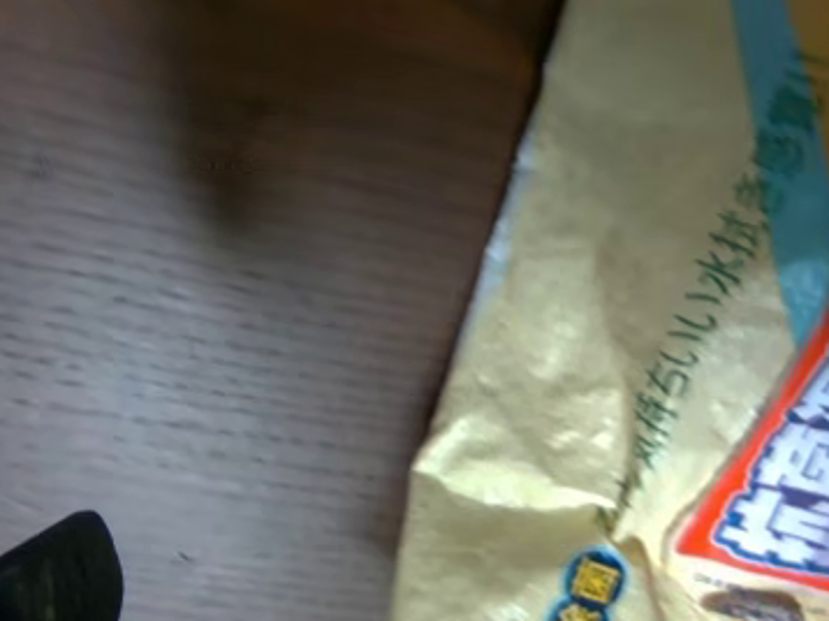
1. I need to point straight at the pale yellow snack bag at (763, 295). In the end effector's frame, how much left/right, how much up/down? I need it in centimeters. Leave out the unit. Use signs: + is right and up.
(4.3, 2.4)
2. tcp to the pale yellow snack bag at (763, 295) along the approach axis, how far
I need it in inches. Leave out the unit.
1.2
